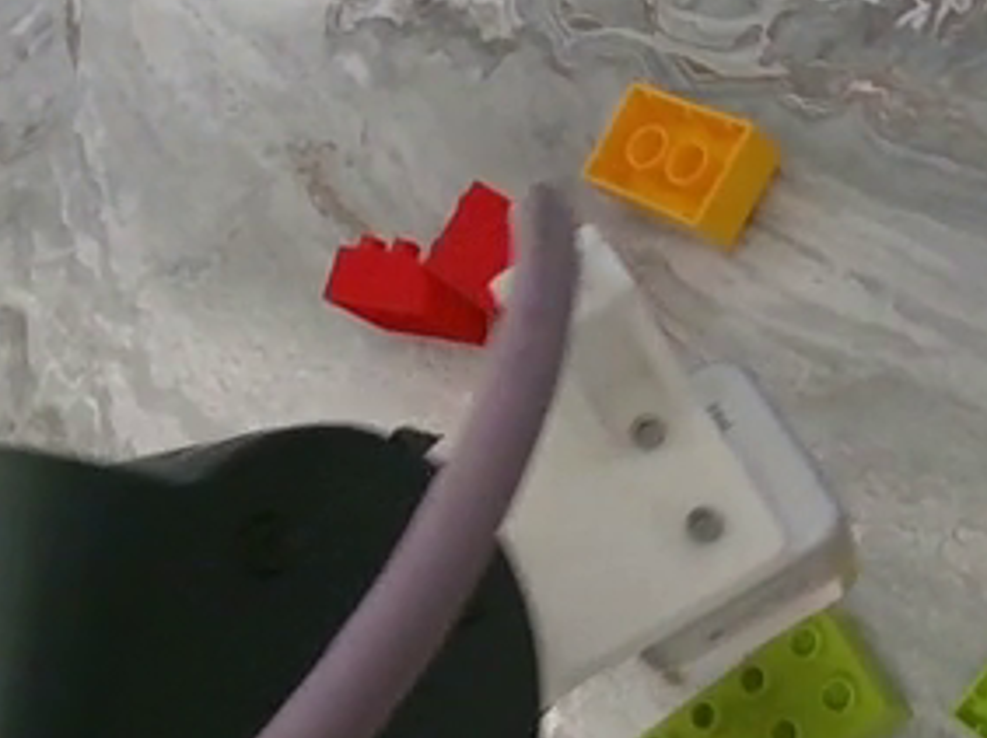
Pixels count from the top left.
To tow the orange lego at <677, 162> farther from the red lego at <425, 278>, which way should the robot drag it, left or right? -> right
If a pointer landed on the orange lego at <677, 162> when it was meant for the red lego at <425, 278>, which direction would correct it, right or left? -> left
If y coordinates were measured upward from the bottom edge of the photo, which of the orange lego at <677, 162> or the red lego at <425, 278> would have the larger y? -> the orange lego
